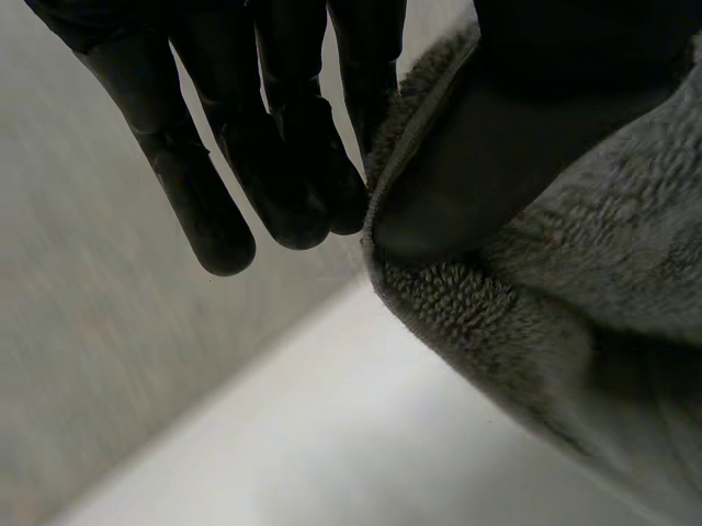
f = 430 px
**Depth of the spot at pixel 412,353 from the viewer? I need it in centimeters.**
approx. 38.6 cm

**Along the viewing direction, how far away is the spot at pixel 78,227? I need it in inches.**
approx. 18.7 in

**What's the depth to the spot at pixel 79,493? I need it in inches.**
approx. 19.1 in

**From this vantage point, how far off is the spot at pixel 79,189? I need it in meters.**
approx. 0.473 m

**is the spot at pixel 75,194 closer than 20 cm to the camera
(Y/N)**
N

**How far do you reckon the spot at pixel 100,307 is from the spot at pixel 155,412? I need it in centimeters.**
approx. 14.2 cm

